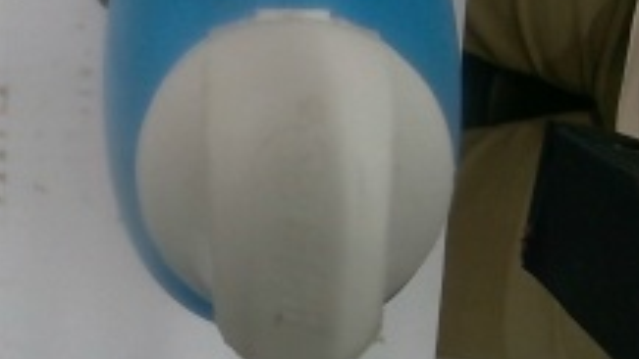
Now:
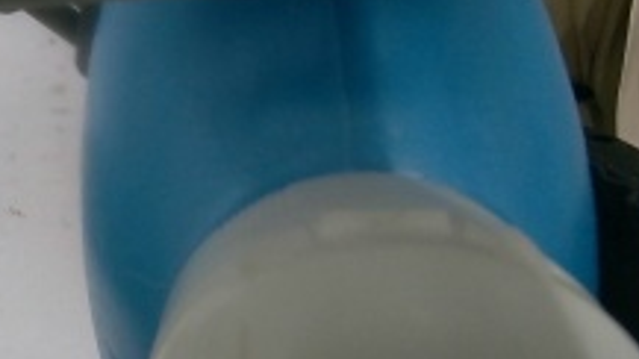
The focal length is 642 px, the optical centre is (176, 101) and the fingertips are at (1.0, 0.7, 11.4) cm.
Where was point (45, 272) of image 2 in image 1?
[63, 247]
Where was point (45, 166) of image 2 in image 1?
[69, 144]
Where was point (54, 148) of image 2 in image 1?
[79, 127]
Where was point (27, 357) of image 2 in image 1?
[41, 329]
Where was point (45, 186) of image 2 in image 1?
[68, 164]
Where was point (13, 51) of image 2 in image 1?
[45, 34]
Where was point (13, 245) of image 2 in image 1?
[34, 221]
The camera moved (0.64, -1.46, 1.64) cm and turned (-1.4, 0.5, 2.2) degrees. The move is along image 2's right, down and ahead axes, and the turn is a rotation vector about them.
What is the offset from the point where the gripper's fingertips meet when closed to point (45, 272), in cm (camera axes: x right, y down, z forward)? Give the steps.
Match in image 1: (63, 247)
Lens distortion: small
Without the rotation = (63, 247) rotated by (1.4, -0.5, -2.2) degrees = (63, 235)
Disparity in y = 235 − 272 = -37 px
Pixels from centre = 235 − 101 = 134 px
Depth = (focal length × move down − pixels from centre × move ahead) ÷ disparity = (642 × (-1.46) − 134 × 1.64) ÷ (-37) = (-937.32 − 219.76) ÷ (-37) = -1157.08 ÷ (-37) = 31.3 cm
Right of the camera = (x − centre x) × depth ÷ focal length = (45 − 176) × 31.3 ÷ 642 = -6.4 cm
Down from the camera = (y − centre y) × depth ÷ focal length = (272 − 101) × 31.3 ÷ 642 = 8.3 cm
Offset = (right, down, depth) − fingertips = (-6.4, 8.3, 31.3) − (1.0, 0.7, 11.4) = (-7.4, 7.6, 19.9) cm
Between the fingers? no
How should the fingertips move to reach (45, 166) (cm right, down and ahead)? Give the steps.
Match in image 1: (69, 144)
Lens distortion: small
Without the rotation = (69, 144) rotated by (1.4, -0.5, -2.2) degrees = (65, 133)
Disparity in y = 133 − 166 = -33 px
Pixels from centre = 133 − 101 = 32 px
Depth = (focal length × move down − pixels from centre × move ahead) ÷ disparity = (642 × (-1.46) − 32 × 1.64) ÷ (-33) = (-937.32 − 52.48) ÷ (-33) = -989.8 ÷ (-33) = 30.0 cm
Right of the camera = (x − centre x) × depth ÷ focal length = (45 − 176) × 30.0 ÷ 642 = -6.1 cm
Down from the camera = (y − centre y) × depth ÷ focal length = (166 − 101) × 30.0 ÷ 642 = 3.0 cm
Offset = (right, down, depth) − fingertips = (-6.1, 3.0, 30.0) − (1.0, 0.7, 11.4) = (-7.1, 2.3, 18.6) cm
Between the fingers? no
